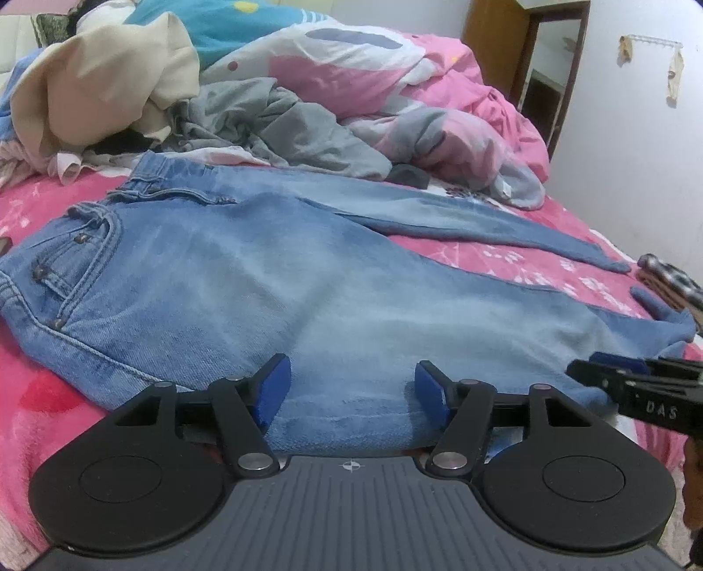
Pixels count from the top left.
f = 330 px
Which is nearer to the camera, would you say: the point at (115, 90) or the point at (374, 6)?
point at (115, 90)

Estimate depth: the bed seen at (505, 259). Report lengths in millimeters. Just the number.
369

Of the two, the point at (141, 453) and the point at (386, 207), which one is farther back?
point at (386, 207)

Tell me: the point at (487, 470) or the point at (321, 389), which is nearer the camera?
point at (487, 470)

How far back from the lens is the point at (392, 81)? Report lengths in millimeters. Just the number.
601

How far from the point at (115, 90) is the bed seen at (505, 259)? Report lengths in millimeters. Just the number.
556

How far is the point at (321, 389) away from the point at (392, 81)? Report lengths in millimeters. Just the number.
673

